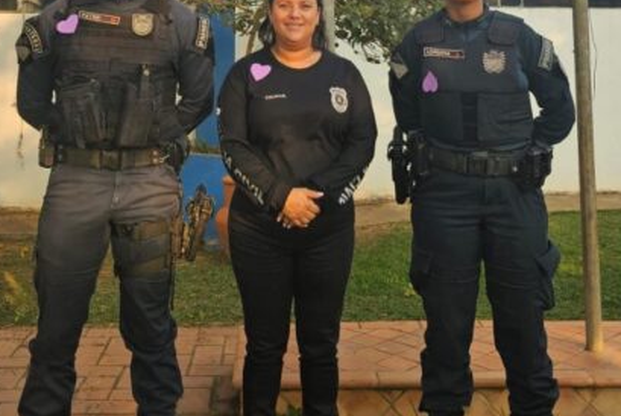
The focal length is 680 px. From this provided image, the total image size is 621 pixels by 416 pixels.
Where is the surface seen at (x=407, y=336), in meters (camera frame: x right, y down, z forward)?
(0.55, 0.73, 3.87)

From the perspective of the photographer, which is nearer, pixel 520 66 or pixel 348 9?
pixel 520 66

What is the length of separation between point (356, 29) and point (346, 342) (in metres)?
3.35

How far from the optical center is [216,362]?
392 cm

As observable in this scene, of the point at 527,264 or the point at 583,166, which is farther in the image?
the point at 583,166

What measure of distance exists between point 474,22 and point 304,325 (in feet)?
4.24

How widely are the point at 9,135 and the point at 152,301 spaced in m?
7.96

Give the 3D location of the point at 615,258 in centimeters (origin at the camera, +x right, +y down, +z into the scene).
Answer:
(281, 47, 633)

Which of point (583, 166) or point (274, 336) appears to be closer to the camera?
point (274, 336)

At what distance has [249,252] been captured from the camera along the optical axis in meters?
2.42

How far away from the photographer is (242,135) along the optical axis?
7.91 ft

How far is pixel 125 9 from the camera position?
2485mm

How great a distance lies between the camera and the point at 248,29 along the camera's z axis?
21.3ft

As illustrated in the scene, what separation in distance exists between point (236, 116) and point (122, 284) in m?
0.76

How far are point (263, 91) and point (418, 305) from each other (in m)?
2.90

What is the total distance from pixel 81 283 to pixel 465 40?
1.67 m

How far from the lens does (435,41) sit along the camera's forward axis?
2553 millimetres

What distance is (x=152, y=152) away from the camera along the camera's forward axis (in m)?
2.50

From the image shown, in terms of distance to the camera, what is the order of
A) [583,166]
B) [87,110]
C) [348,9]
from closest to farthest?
[87,110] → [583,166] → [348,9]

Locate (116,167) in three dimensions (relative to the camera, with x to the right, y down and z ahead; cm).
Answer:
(-70, -15, 245)

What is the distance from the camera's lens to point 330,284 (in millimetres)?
2443

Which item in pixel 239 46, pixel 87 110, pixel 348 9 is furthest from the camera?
pixel 239 46

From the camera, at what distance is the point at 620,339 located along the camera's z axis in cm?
368
